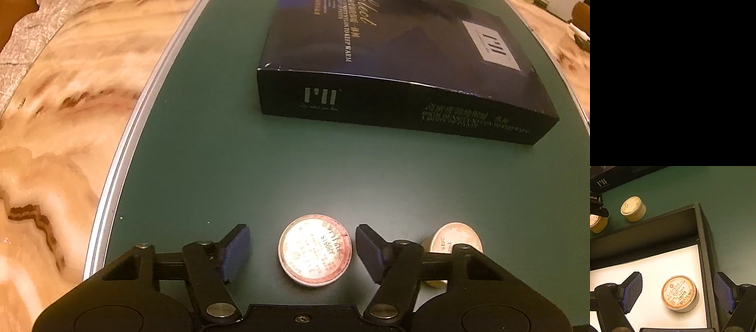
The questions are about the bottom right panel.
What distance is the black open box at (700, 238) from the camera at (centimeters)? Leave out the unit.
19.0
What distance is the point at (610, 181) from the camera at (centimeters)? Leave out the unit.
39.6
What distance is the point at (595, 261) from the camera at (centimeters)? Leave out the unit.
30.9
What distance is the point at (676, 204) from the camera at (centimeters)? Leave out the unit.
30.8
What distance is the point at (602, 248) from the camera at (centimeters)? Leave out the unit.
27.6
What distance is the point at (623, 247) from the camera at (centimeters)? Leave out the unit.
27.7
